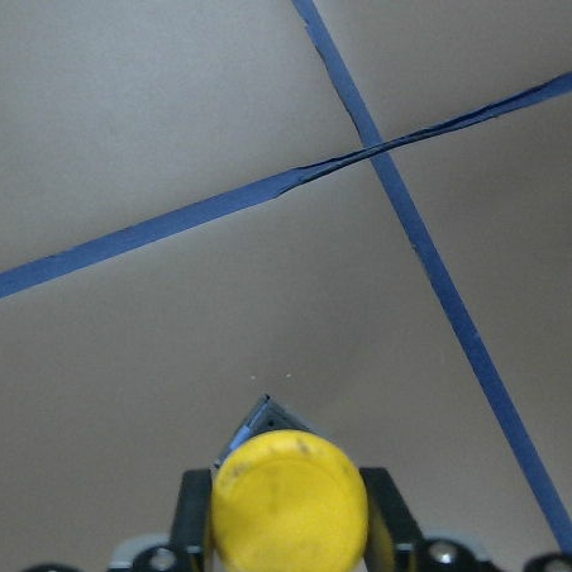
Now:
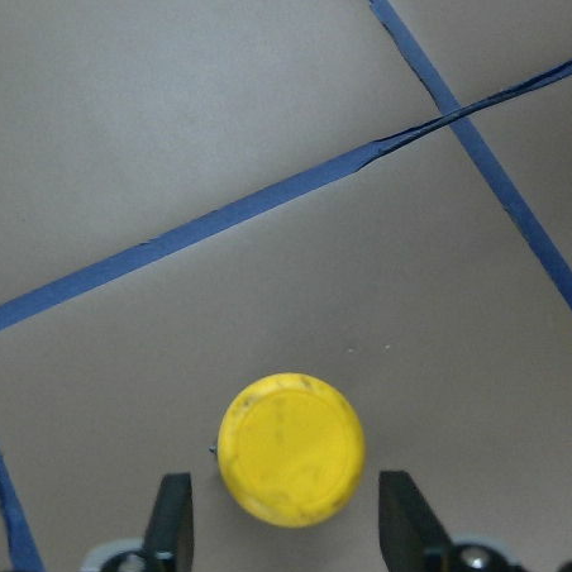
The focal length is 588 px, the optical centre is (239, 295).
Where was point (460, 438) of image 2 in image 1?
hidden
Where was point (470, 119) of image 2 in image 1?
[390, 155]
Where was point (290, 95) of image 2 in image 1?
[217, 113]
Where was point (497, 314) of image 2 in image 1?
[395, 350]
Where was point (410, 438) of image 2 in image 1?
hidden
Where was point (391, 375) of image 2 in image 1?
[290, 403]
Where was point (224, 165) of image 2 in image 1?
[144, 180]
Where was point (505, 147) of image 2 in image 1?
[420, 186]
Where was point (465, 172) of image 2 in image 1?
[379, 208]
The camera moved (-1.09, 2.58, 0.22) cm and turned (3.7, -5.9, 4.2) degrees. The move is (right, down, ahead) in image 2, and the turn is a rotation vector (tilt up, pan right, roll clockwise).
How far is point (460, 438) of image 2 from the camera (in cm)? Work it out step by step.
In image 1: hidden, so can't triangulate
Depth by eye ≈ 22.9 cm
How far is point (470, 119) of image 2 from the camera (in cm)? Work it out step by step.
In image 1: (390, 155)
Lens distortion: small
Without the rotation = (390, 155) rotated by (-3.7, 5.9, -4.2) degrees = (444, 178)
Parallax in y = 178 - 119 = 59 px
Pixels from centre = 178 - 295 = -117 px
Depth = (focal length · move down - pixels from centre · move ahead) / parallax = (588 · 2.58 - (-117) · 0.22) / 59 = (1517.04 - (-25.74)) / 59 = 1542.78 / 59 = 26.1 cm
